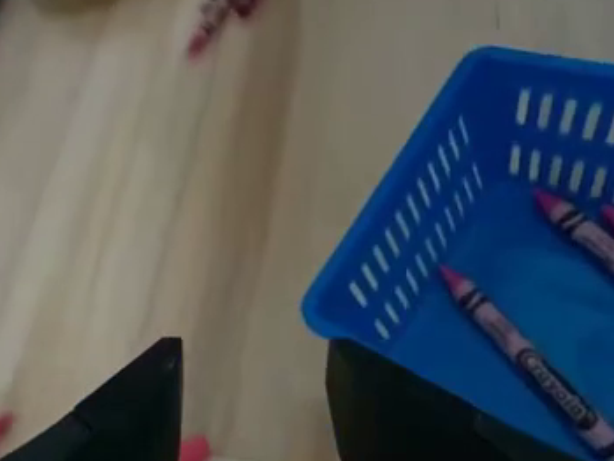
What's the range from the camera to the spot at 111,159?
31.3 centimetres
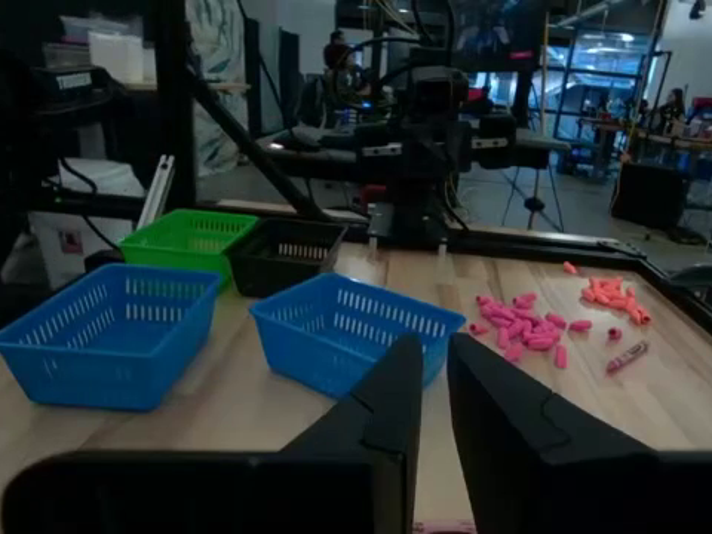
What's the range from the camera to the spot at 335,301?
48.1 centimetres
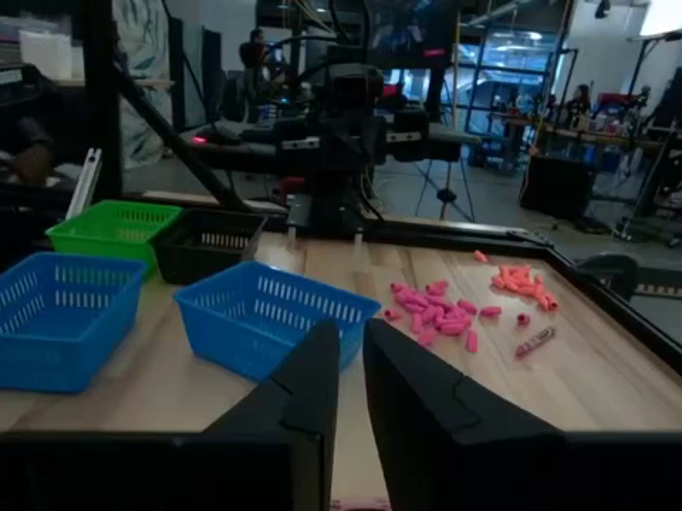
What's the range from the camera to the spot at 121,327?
40.1 centimetres
